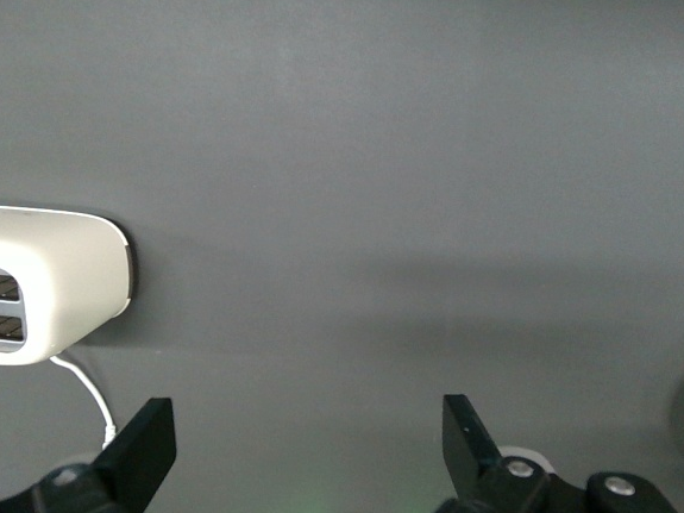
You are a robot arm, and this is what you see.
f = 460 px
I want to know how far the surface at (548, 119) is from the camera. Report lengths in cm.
51.4 cm

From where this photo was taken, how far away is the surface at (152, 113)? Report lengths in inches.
21.2 in

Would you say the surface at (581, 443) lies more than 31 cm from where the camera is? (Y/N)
Y

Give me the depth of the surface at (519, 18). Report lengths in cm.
49.0 cm

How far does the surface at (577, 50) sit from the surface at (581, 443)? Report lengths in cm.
48.8 cm

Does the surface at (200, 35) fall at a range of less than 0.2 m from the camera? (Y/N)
N

